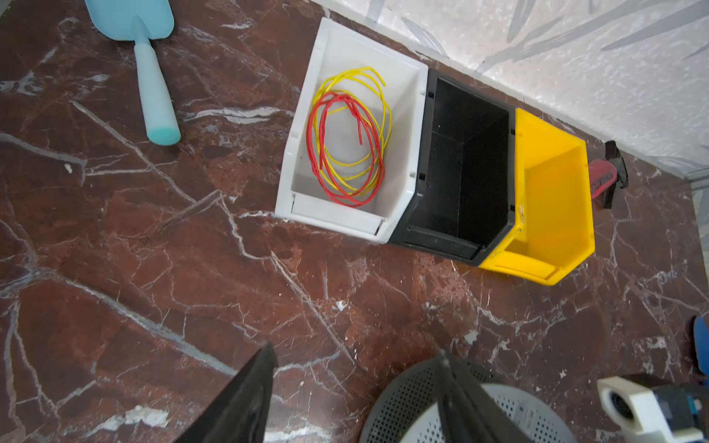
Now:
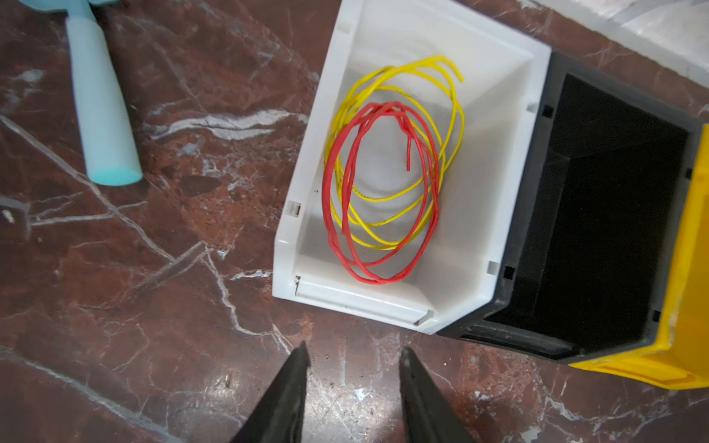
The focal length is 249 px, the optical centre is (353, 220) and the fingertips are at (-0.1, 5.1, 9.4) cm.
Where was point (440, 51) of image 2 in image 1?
[371, 69]
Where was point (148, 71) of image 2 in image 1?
[183, 79]
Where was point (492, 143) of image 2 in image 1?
[405, 119]
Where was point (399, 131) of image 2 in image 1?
[351, 117]
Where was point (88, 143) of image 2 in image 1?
[148, 112]
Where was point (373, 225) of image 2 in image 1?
[342, 177]
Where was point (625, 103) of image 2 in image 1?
[472, 95]
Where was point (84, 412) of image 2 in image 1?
[112, 324]
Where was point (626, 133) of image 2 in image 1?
[481, 116]
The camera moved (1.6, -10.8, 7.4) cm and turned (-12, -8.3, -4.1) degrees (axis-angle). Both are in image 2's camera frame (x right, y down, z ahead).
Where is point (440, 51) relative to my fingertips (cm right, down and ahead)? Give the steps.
Same point in image 1: (371, 69)
Lens distortion: small, but non-square pixels can throw off triangulation
Depth by eye ≈ 14.8 cm
Right of the camera ≈ 5.2 cm
Down from the camera ≈ -9.4 cm
Offset = (right, down, depth) - fingertips = (5.2, -9.4, 14.8) - (-0.1, 5.1, 9.4) = (5.3, -14.5, 5.4) cm
Is that point where the fingertips would close? no
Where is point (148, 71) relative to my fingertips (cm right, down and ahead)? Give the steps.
Same point in image 1: (183, 79)
Lens distortion: small
Without the rotation = (183, 79) rotated by (12, 8.3, 4.1) degrees = (223, 5)
Disparity in x = 223 - 148 = 75 px
Pixels from centre = 223 - 353 = -130 px
Depth = (focal length * move right - pixels from centre * move ahead) / disparity = (249 * 1.6 - (-130) * 7.4) / 75 = (398.4 - (-962)) / 75 = 1360.4 / 75 = 18.1 cm
Right of the camera ≈ -14.9 cm
Down from the camera ≈ -10.2 cm
Offset = (right, down, depth) - fingertips = (-14.9, -10.2, 18.1) - (-0.1, 5.1, 9.4) = (-14.8, -15.3, 8.7) cm
Is that point where the fingertips would close? no
